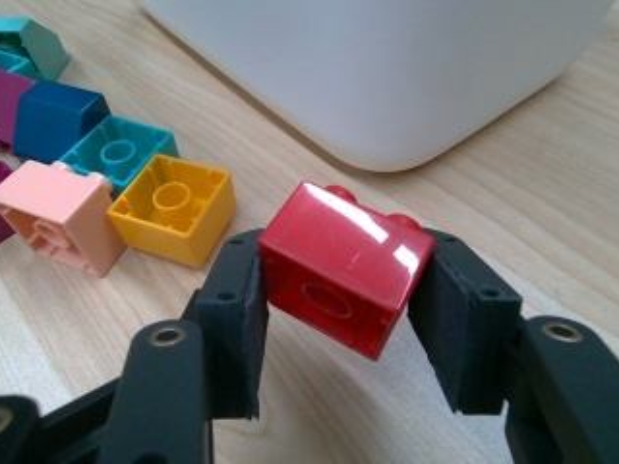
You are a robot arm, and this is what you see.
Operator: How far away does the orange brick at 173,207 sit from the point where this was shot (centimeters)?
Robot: Looks like 14.2 centimeters.
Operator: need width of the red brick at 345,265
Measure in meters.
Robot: 0.031 meters
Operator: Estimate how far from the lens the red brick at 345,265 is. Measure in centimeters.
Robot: The camera is 8.1 centimeters from the red brick at 345,265.
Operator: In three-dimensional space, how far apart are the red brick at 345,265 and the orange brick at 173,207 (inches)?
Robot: Roughly 3.2 inches.
